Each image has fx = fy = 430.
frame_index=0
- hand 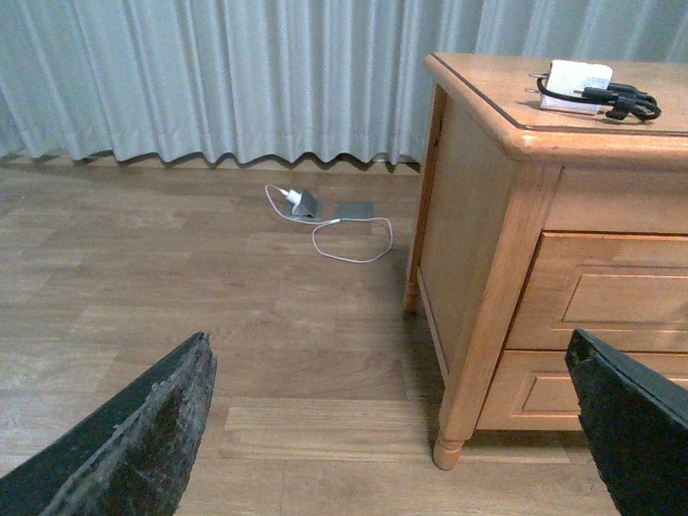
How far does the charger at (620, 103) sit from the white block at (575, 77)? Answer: 43 millimetres.
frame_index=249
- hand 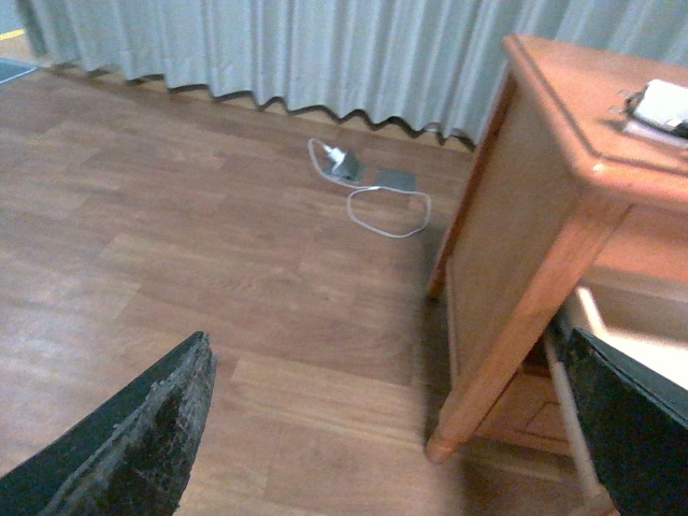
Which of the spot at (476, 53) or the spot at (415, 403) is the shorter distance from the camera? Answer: The spot at (415, 403).
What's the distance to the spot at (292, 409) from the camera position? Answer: 698 millimetres.
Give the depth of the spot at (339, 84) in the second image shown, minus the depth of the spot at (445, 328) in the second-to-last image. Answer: 892 millimetres.
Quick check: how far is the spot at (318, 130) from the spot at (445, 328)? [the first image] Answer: 1150 millimetres.
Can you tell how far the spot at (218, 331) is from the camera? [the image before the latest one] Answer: 901 millimetres.
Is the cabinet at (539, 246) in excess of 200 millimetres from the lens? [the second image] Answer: Yes.
